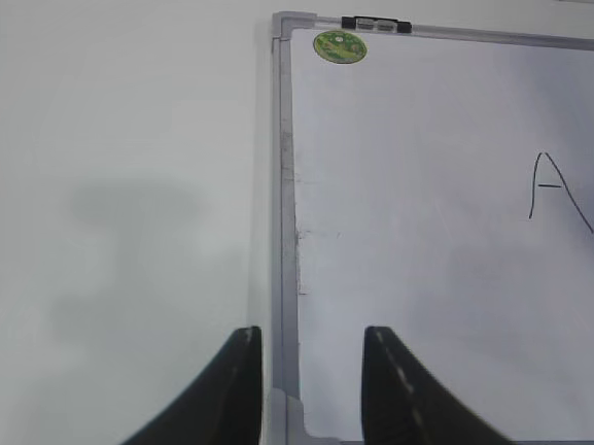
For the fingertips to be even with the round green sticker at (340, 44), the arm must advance 16 in.
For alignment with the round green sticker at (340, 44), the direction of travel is right.
